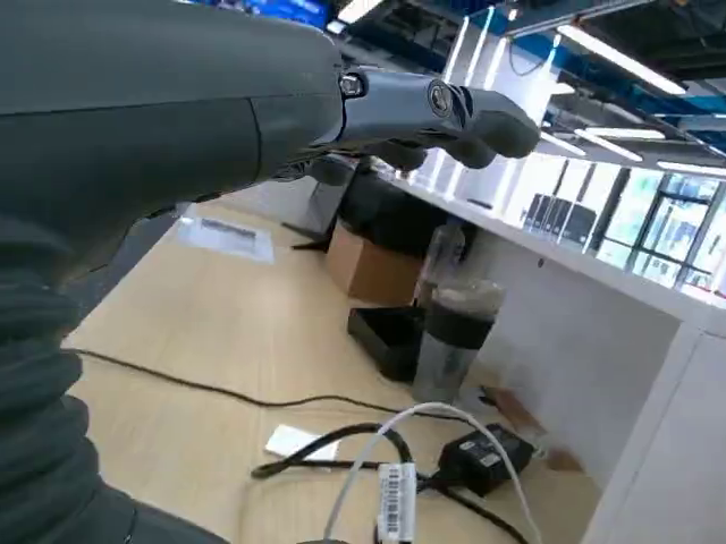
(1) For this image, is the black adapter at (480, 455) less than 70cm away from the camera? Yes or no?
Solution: Yes
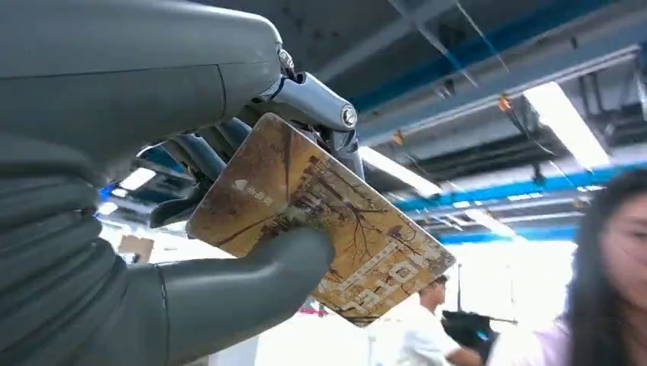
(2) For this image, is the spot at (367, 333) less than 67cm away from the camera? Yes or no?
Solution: Yes
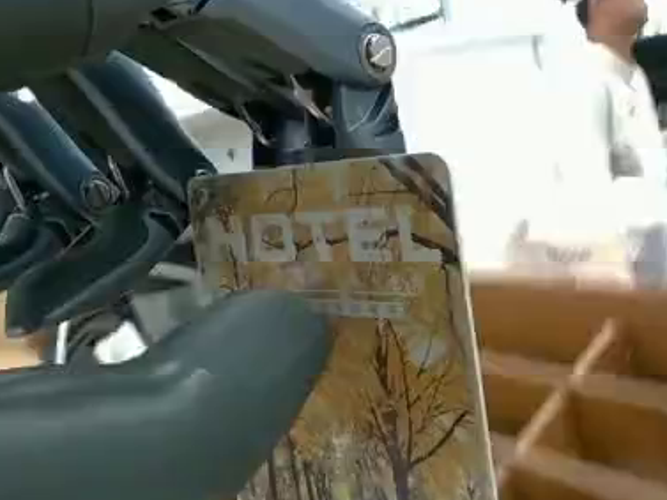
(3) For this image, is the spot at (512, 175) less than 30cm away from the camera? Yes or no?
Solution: No
